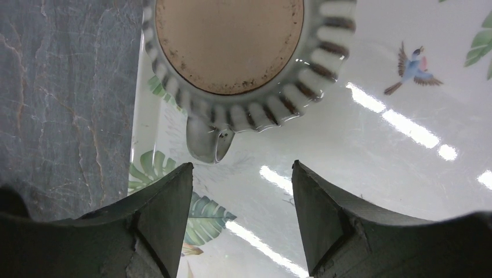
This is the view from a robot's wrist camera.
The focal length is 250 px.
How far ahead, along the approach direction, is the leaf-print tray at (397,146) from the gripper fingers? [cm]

1.9 cm

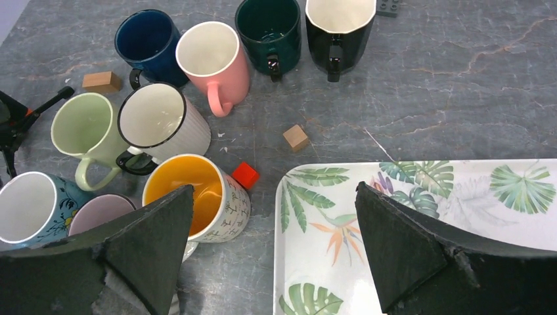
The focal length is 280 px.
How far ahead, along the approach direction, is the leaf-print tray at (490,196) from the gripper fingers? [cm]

10.1 cm

